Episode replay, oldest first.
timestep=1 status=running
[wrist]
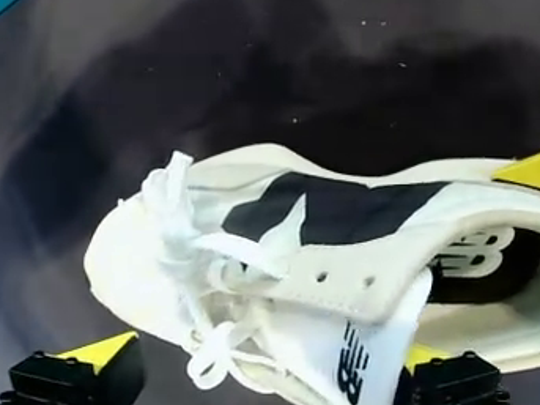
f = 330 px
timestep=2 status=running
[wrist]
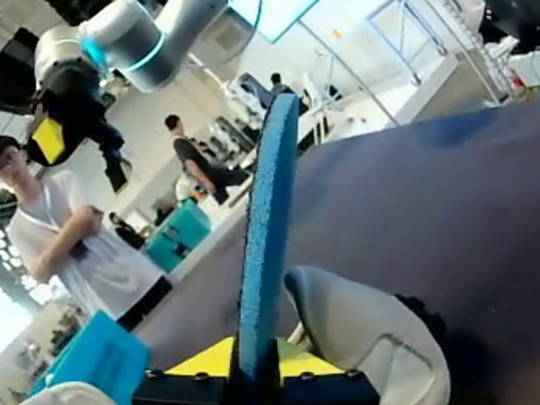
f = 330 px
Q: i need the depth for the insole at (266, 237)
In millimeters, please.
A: Around 95 mm
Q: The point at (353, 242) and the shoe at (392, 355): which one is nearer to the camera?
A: The shoe at (392, 355)
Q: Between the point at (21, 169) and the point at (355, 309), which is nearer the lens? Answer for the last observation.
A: The point at (355, 309)
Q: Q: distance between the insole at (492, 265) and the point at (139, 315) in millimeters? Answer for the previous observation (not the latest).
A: Around 197 mm
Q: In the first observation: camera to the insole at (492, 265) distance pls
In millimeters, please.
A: Around 144 mm
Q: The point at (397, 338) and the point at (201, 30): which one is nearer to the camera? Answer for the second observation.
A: The point at (397, 338)
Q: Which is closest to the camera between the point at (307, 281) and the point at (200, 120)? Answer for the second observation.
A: The point at (307, 281)
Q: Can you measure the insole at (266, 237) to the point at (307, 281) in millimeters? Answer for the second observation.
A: Around 34 mm
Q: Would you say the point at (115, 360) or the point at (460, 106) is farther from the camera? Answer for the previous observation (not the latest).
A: The point at (460, 106)
